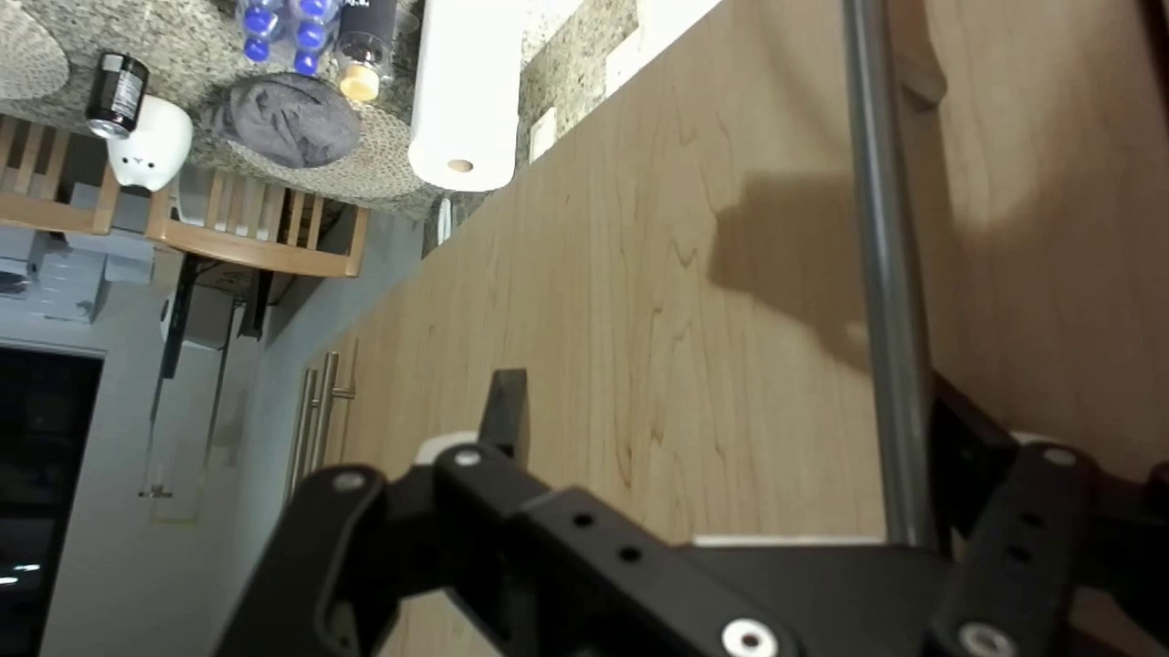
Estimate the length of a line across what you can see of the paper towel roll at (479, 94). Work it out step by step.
Real size ≈ 15.4 cm
Edges: (415, 90), (518, 97)
Size in pixels = √((518 - 415)² + (97 - 90)²) = 103 px
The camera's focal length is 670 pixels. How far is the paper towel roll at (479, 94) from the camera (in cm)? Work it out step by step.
Depth = focal length · real size / size in pixels = 670 · 15.4 / 103 = 100.2 cm
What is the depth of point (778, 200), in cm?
21.6
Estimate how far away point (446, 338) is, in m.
0.469
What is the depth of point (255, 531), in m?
3.303
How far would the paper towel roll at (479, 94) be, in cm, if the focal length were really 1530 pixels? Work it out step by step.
Depth = focal length · real size / size in pixels = 1530 · 15.4 / 103 = 228.8 cm
